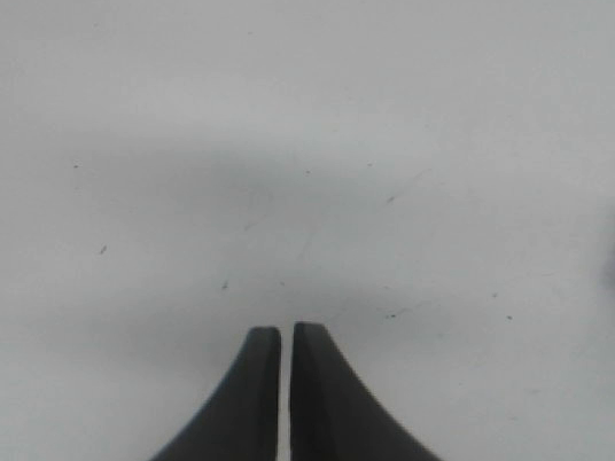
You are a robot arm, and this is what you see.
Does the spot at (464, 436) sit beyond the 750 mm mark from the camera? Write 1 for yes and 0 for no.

0

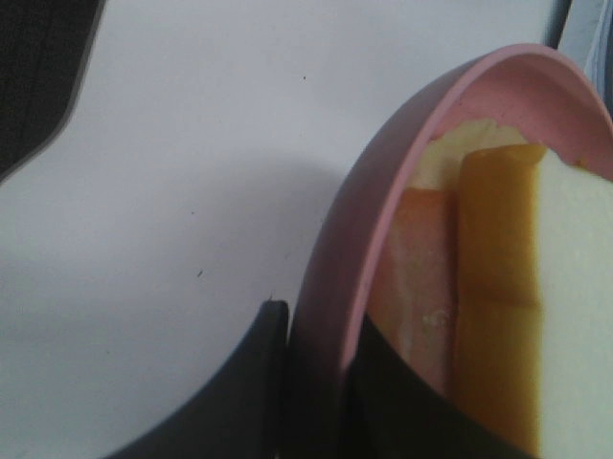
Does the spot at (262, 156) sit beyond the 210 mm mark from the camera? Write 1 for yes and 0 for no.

1

